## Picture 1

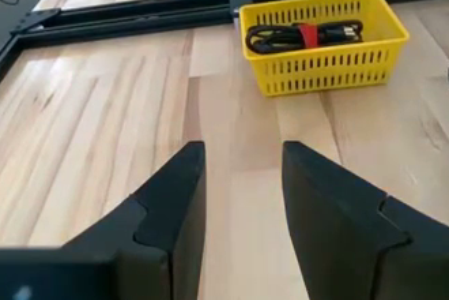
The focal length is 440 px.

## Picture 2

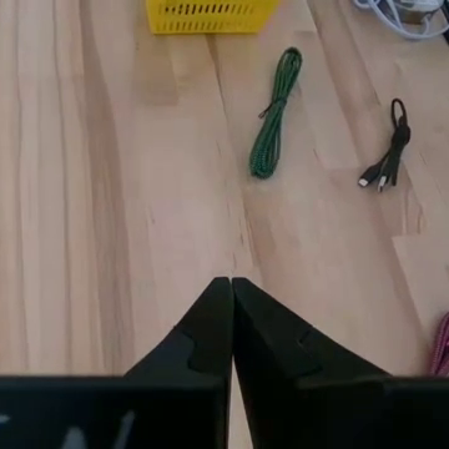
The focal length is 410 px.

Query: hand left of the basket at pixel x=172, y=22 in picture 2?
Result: No
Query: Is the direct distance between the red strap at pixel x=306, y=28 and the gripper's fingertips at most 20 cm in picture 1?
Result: No
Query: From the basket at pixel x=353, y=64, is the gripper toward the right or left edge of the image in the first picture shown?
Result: Left
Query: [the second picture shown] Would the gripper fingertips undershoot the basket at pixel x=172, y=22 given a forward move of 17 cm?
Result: Yes
